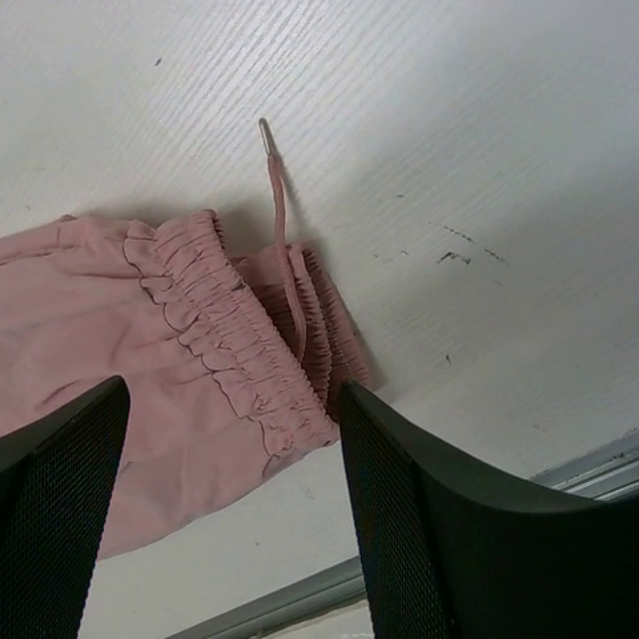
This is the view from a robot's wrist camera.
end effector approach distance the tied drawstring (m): 0.148
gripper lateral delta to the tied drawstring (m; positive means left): -0.016
